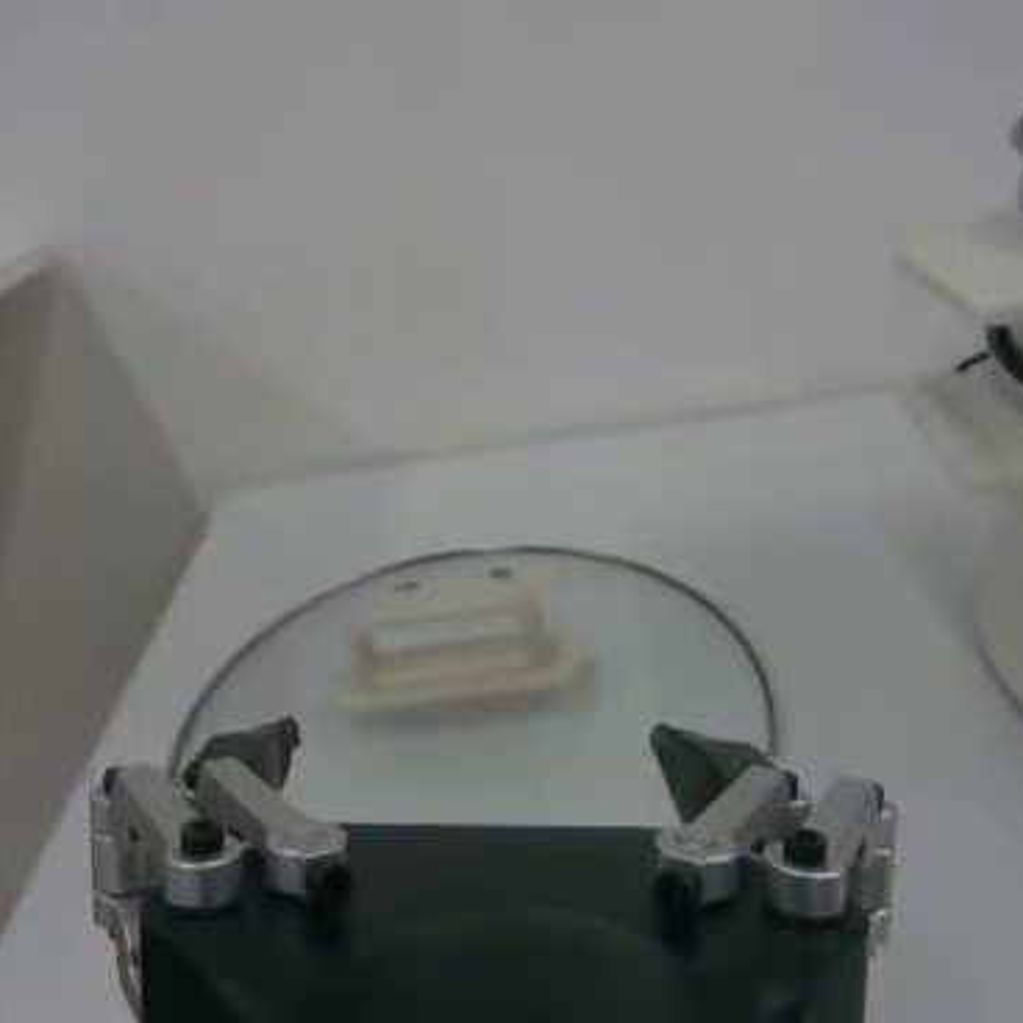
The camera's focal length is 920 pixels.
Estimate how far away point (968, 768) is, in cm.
35.4
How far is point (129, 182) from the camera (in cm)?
60.5
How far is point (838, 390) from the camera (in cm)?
63.9
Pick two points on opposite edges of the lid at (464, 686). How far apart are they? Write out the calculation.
Physical size ≈ 27.8 cm
Edges: (212, 686), (768, 686)
Size in the image = 768 − 212 = 556 px
